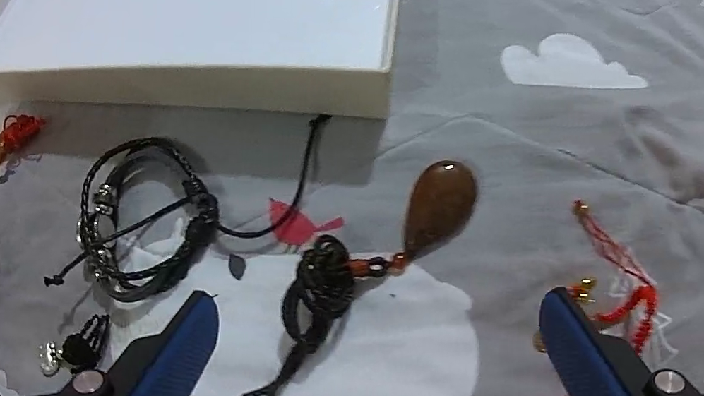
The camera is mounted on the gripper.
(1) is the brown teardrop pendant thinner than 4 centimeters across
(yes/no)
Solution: yes
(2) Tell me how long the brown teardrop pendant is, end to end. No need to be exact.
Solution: 4 centimeters
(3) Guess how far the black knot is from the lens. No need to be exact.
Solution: 13 centimeters
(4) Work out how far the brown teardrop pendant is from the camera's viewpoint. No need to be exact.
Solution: 16 centimeters
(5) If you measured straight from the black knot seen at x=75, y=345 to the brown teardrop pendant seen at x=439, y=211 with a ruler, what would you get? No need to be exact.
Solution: 16 centimeters
